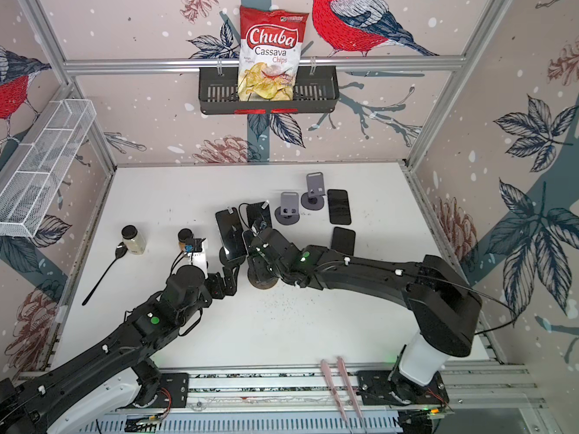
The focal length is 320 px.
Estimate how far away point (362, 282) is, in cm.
53.6
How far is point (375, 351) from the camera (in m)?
0.804
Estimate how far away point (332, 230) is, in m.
1.037
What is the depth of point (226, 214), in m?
0.927
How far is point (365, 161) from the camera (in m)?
1.282
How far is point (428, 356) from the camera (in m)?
0.554
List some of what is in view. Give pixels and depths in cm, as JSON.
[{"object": "pink chopstick", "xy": [341, 365], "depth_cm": 79.5}, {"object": "base rail plate", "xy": [354, 398], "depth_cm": 71.5}]
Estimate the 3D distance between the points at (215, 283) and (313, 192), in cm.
51.6
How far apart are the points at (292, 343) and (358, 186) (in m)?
0.614
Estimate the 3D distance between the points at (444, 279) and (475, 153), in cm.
63.4
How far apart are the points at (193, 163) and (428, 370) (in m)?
0.990
